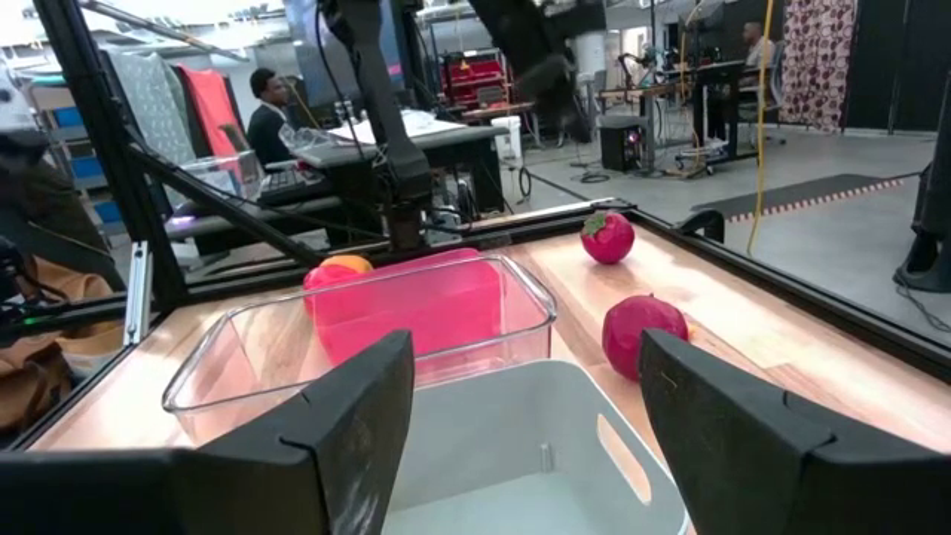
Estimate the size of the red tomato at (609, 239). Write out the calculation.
Actual size ≈ 6.5 cm
Edge pixels: (589, 219), (625, 254)
Size in pixels = √((625 − 589)² + (254 − 219)²) = 50 px
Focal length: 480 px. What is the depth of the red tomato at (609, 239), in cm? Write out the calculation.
Depth = focal length × actual size ÷ size in pixels = 480 × 6.5 ÷ 50 = 62.4 cm
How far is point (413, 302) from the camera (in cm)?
43.5
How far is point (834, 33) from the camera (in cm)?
472.7
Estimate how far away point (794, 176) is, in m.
4.101
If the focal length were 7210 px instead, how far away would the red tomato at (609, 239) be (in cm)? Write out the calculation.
Depth = focal length × actual size ÷ size in pixels = 7210 × 6.5 ÷ 50 = 937.3 cm
